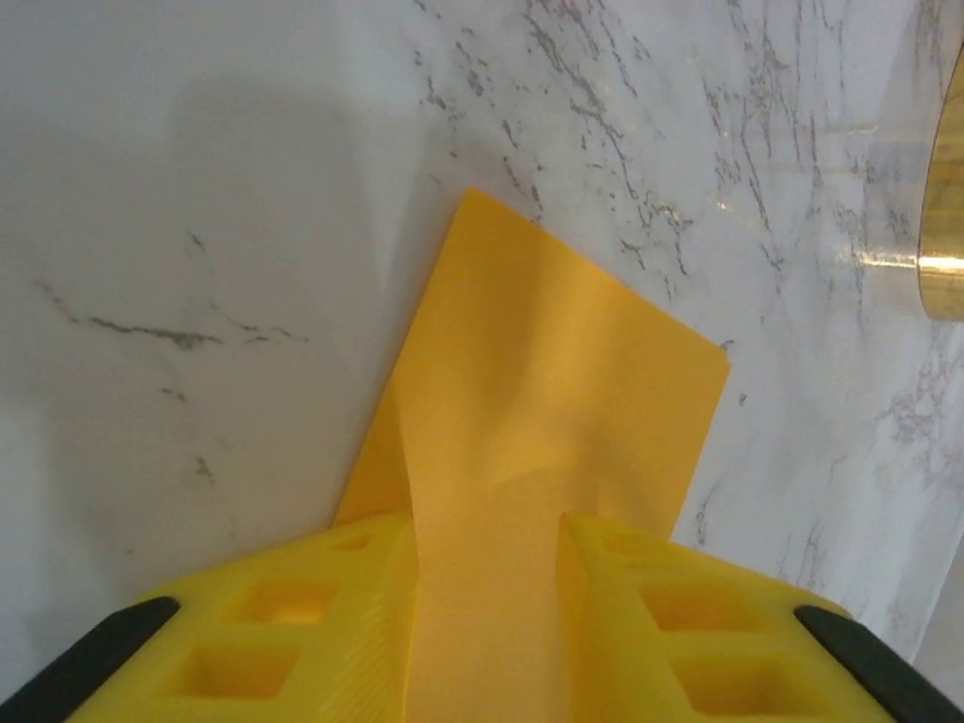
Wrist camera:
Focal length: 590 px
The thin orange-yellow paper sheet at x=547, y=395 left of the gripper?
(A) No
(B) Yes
(A) No
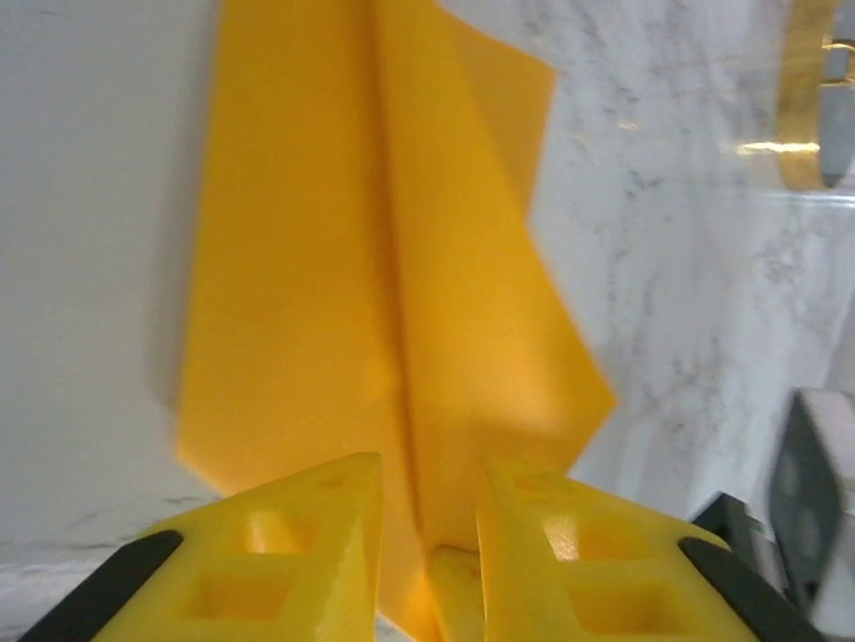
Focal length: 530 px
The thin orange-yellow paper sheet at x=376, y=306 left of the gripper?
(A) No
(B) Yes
(B) Yes
